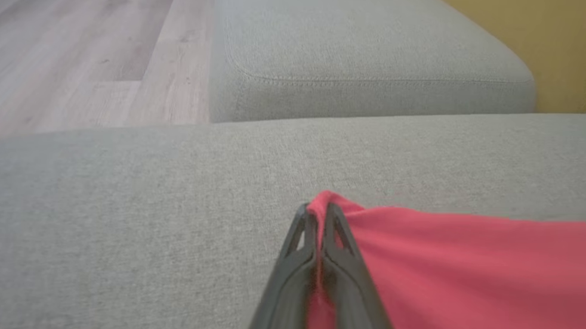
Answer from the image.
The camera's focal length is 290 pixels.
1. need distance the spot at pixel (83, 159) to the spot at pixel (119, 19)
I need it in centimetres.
145.3
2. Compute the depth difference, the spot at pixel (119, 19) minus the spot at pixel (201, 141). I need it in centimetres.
113.4
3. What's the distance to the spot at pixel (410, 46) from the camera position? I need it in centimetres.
45.2
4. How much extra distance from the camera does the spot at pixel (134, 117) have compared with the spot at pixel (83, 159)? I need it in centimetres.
63.8
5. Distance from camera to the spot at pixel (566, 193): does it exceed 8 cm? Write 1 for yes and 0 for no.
1
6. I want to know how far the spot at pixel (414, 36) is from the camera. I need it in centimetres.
47.2
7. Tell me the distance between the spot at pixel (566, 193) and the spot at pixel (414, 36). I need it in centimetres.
35.9
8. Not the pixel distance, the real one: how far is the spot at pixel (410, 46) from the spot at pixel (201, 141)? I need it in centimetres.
37.3
